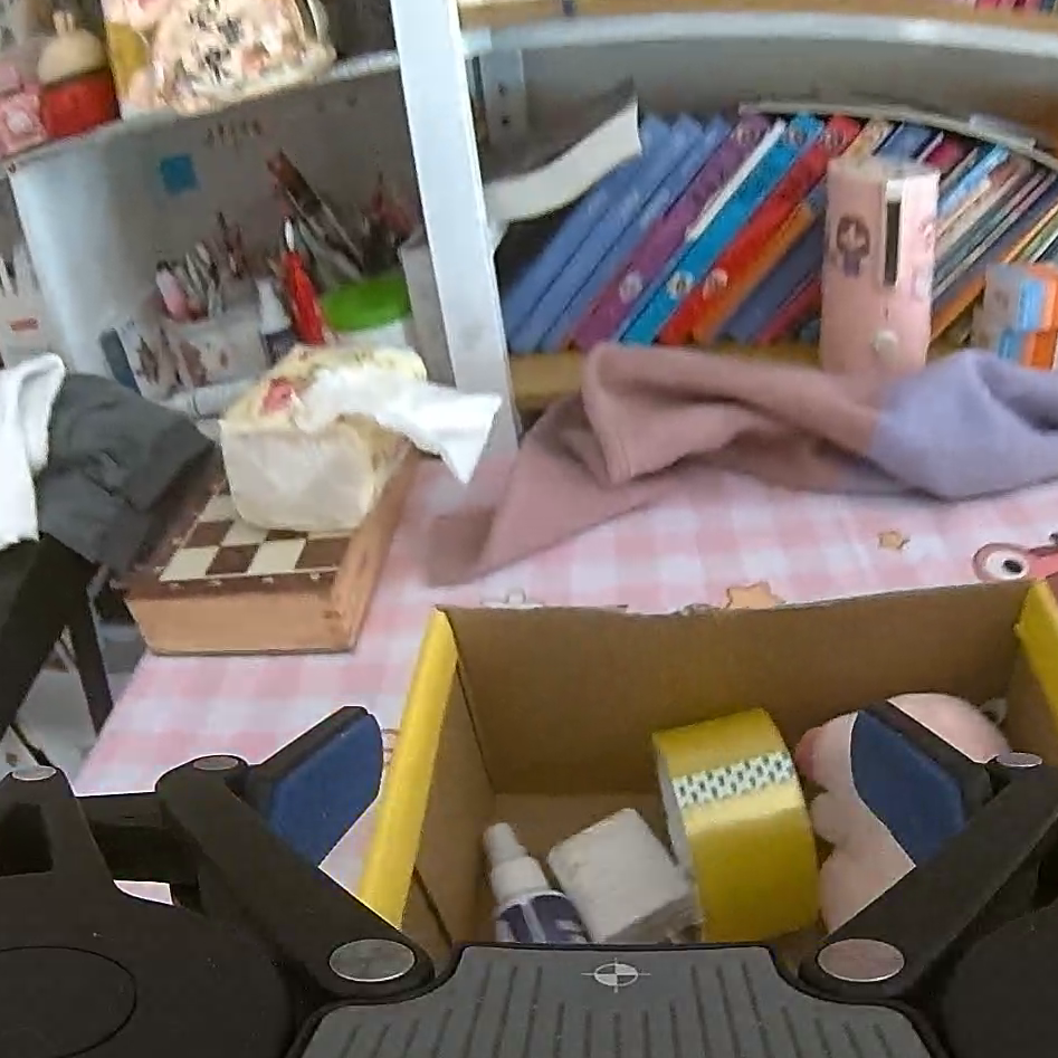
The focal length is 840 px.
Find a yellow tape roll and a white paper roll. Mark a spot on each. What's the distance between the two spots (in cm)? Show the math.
Yellow tape roll: at (735, 823), depth ≈ 27.0 cm
White paper roll: at (623, 874), depth ≈ 31.0 cm
Gap in the image plane ≈ 5.3 cm
Depth gap = 31.0 - 27.0 = 4.0 cm
Straight-line distance = √(gap in the image plane² + depth gap²) = √(5.3² + 4.0²) = 6.6 cm
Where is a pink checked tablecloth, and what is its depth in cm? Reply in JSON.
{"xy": [730, 544], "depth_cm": 53.0}
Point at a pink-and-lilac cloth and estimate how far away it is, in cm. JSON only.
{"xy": [730, 427], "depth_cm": 54.6}
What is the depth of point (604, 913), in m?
0.296
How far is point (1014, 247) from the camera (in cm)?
61.7
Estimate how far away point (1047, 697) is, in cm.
27.8
